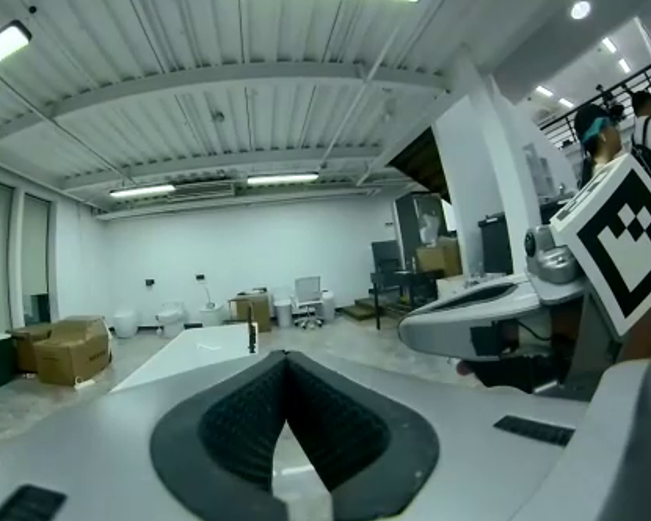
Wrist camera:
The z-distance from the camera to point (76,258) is 3.060 metres.
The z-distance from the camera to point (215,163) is 3.224 metres.
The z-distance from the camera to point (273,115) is 2.577 metres.
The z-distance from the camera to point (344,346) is 3.171 metres.
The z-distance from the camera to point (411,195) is 3.870 metres.
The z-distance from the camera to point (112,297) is 4.012 metres.
